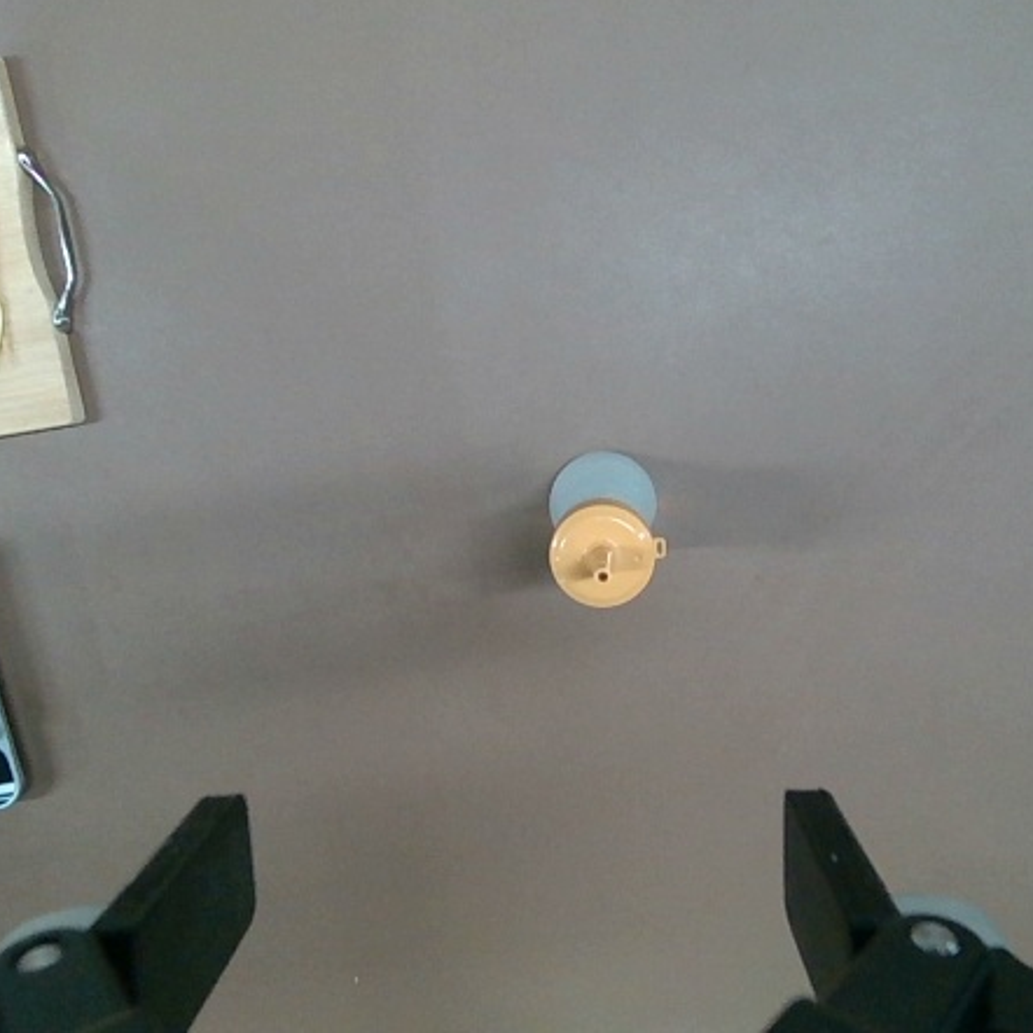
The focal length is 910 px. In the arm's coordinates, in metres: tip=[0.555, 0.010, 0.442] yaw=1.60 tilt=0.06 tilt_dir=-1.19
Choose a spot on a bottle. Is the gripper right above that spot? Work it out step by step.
Bottle: pixel (608, 545)
Going straight down, the gripper lands at: (586, 514)
Error right in the image: about 0.012 m
Error up in the image: about -0.013 m
Image right, in the arm's axes = (cos(yaw), sin(yaw)) = (cos(1.60), sin(1.60)) = (-0.029, 1.000)
Image up, in the arm's axes = (-sin(yaw), cos(yaw)) = (-1.000, -0.029)
Move = error right * image right + error up * image up = 0.012 * (-0.029, 1.000) + (-0.013) * (-1.000, -0.029) = (0.013, 0.012) m
New position = tip + move = (0.555, 0.010) + (0.013, 0.012) = (0.568, 0.022) m
Distance to move = sqrt(0.013^2 + 0.012^2) = 0.018 m
Lined up (within 0.02 m)? 0.018 < 0.02, so yes
